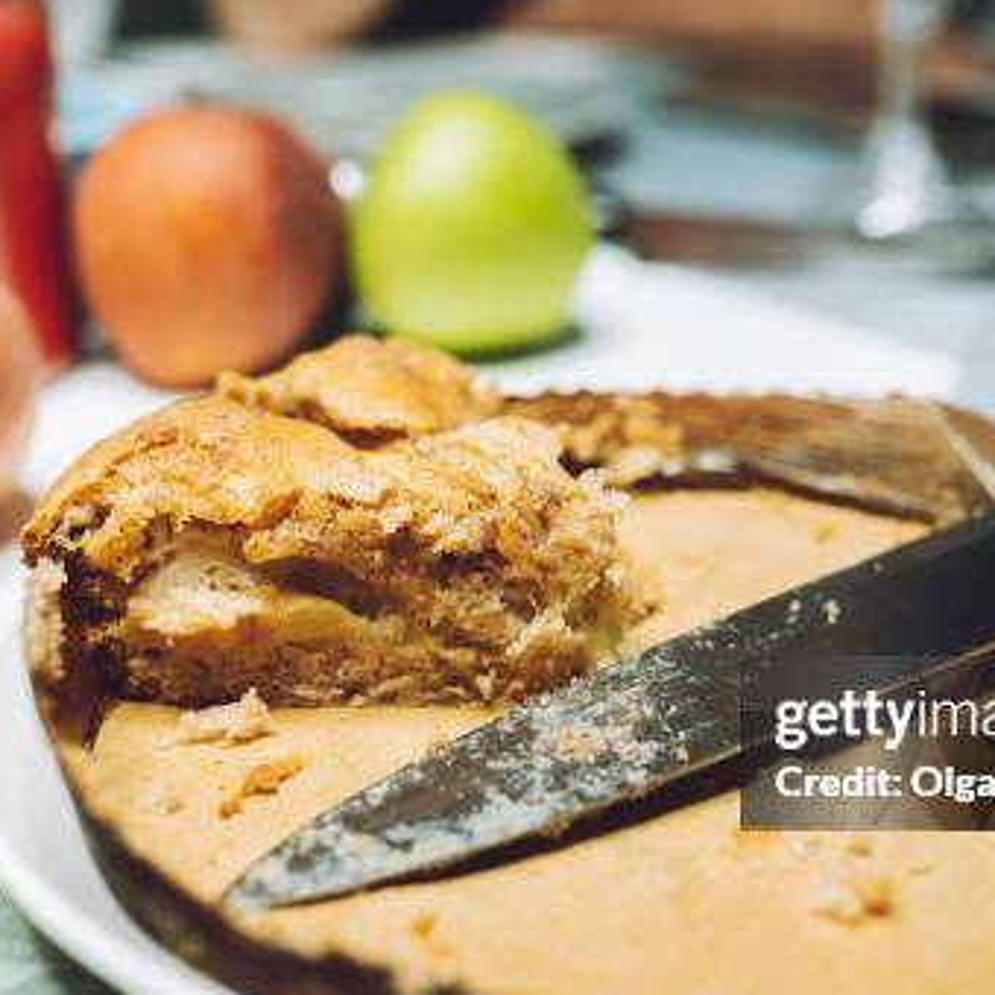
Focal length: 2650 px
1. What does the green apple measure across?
6.8 centimetres
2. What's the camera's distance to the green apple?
74.9 centimetres
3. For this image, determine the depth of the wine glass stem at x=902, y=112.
90.0 centimetres
